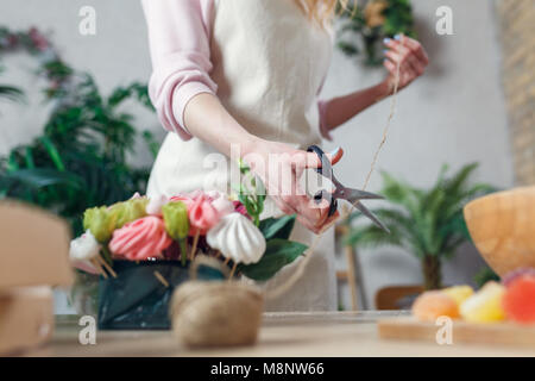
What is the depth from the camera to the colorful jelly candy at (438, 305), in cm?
33.4
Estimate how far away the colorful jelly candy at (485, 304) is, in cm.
31.0
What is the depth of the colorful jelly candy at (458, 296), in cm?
36.0
